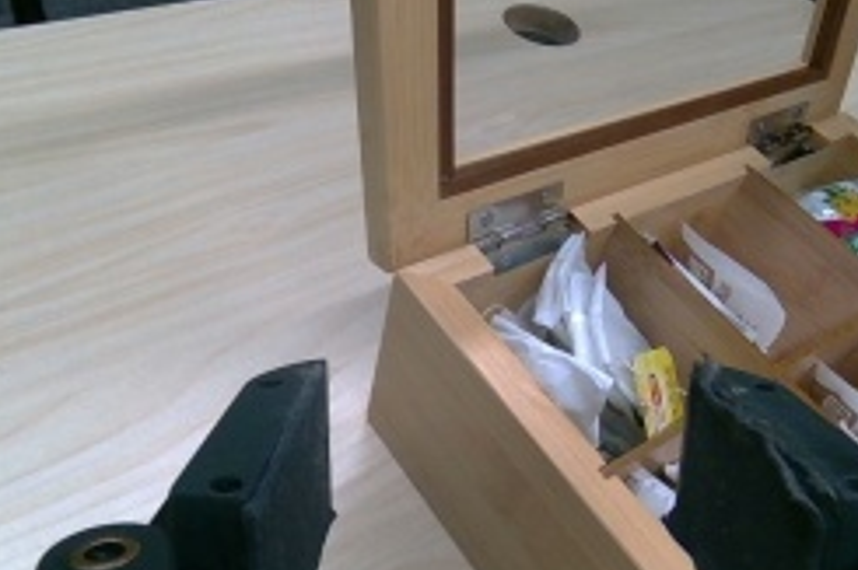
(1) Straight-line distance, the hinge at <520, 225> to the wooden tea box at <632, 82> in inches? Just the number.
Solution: 10.3
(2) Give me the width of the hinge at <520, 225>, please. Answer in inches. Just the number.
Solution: 0.8
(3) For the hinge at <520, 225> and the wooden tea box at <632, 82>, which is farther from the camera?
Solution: wooden tea box
